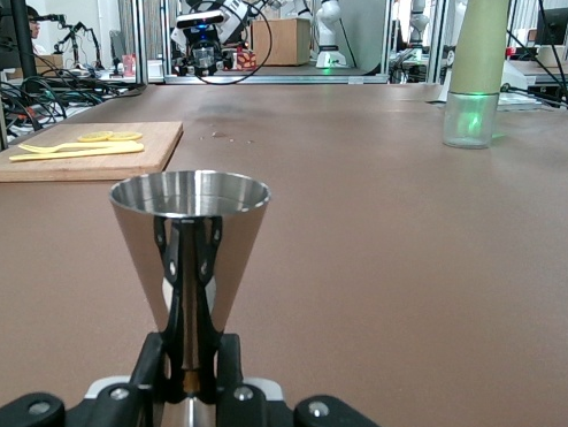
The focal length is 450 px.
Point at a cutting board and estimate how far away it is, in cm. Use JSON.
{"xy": [161, 135], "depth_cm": 72.7}
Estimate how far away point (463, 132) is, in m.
0.691
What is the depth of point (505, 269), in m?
0.320
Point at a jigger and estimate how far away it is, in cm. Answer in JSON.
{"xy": [189, 223], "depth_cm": 11.4}
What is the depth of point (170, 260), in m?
0.118
